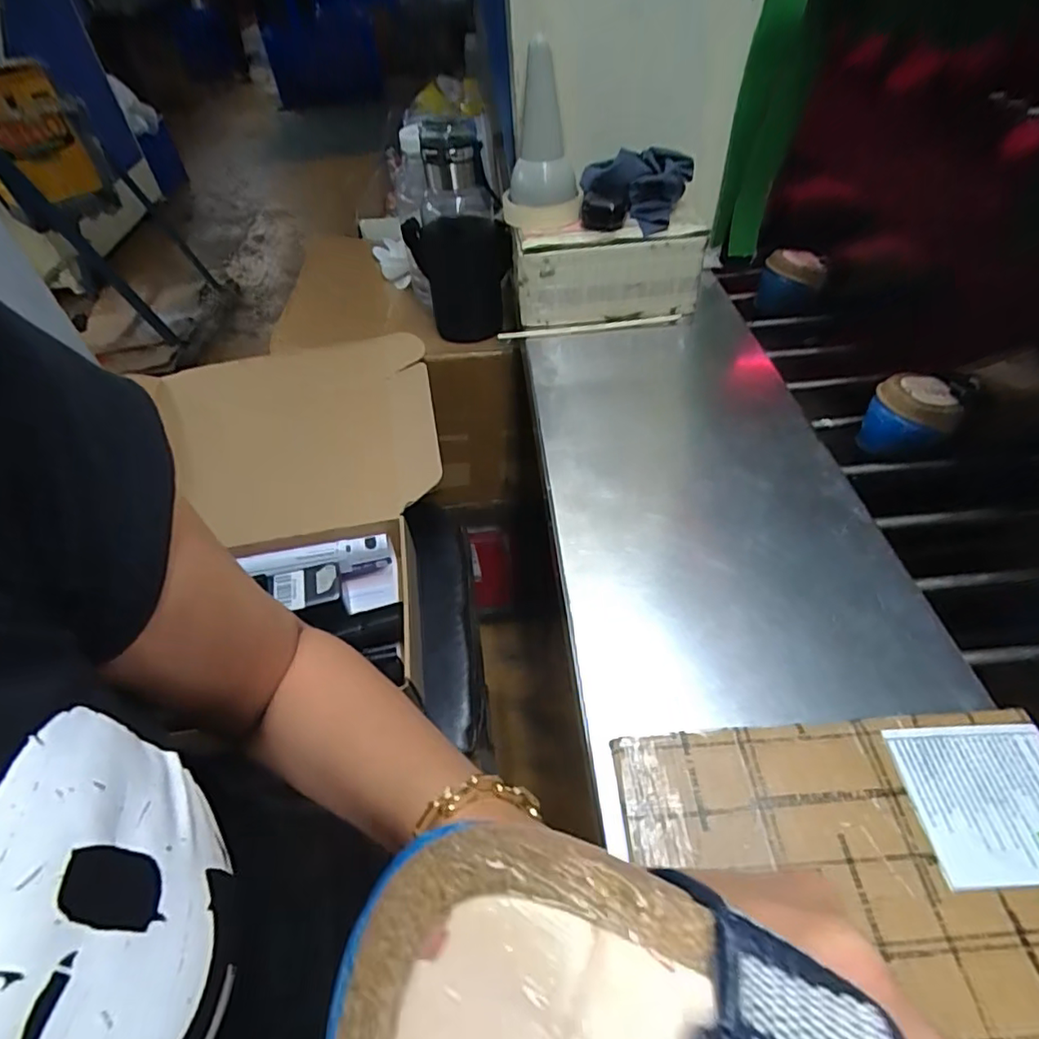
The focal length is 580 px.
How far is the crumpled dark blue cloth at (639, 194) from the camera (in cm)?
58.5
